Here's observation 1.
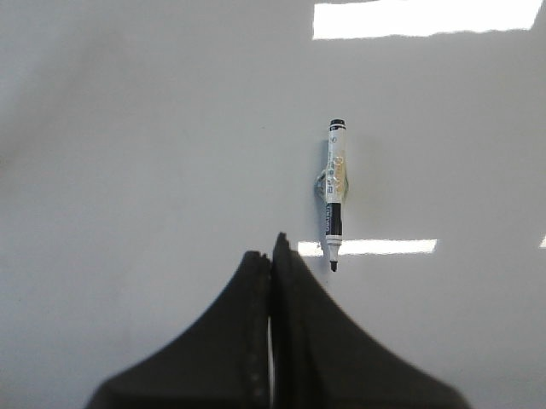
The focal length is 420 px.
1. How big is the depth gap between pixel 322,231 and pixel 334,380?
32.5 cm behind.
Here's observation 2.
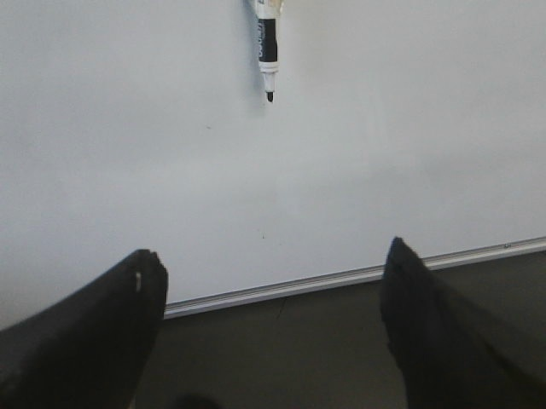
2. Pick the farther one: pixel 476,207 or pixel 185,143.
I think pixel 476,207.
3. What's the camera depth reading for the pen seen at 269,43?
Its depth is about 28.3 cm.
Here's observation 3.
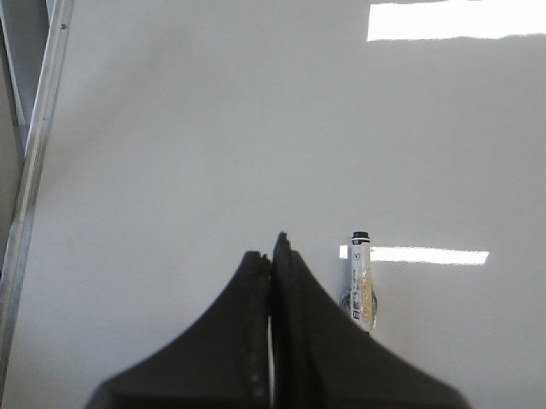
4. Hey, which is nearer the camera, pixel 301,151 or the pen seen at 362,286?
Should be the pen seen at 362,286.
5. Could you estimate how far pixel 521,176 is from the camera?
Looks like 38.0 cm.
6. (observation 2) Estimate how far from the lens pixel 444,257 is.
Looks like 42.9 cm.
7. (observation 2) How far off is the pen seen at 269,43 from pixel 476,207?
25.9 cm or so.
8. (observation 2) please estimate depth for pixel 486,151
Depth: 37.4 cm.
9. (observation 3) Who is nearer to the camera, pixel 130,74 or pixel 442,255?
Pixel 442,255, it seems.
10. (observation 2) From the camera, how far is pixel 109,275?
Roughly 9.4 cm from the viewpoint.
